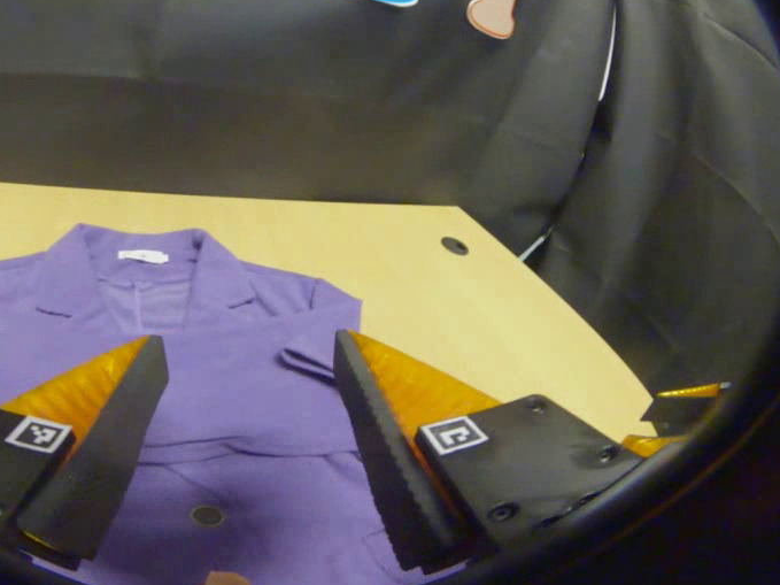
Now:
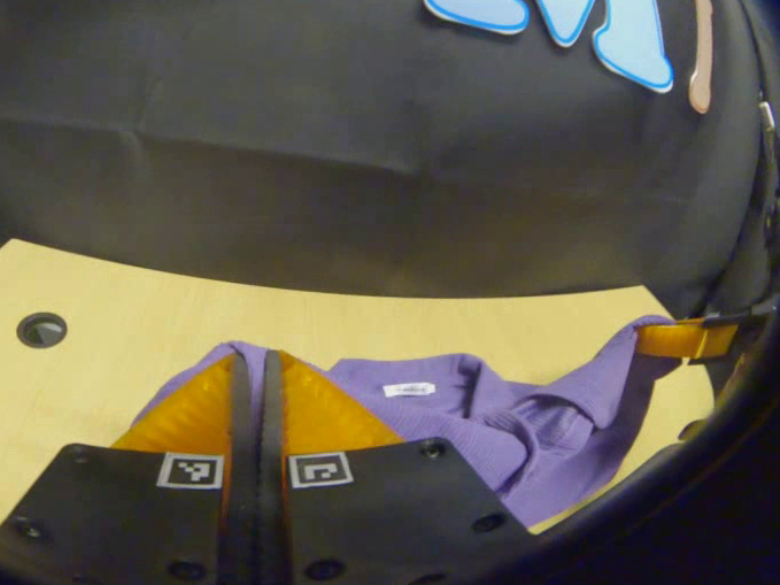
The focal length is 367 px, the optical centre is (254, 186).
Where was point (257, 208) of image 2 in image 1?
[37, 121]
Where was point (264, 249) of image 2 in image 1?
[46, 155]
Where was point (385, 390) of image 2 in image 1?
[119, 254]
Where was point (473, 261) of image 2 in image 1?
[222, 159]
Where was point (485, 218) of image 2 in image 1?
[221, 119]
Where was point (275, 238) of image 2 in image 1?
[52, 144]
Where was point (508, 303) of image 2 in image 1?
[272, 201]
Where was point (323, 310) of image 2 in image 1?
[89, 200]
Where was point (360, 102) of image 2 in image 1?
[102, 33]
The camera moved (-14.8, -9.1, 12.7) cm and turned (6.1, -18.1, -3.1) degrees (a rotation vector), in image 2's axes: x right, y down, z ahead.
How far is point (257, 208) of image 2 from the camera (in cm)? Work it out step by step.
Match in image 1: (37, 121)
Lens distortion: too large to triangulate
Estimated depth ≈ 39.4 cm
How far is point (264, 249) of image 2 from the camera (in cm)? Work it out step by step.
Match in image 1: (46, 155)
Lens distortion: too large to triangulate
Estimated depth ≈ 41.2 cm
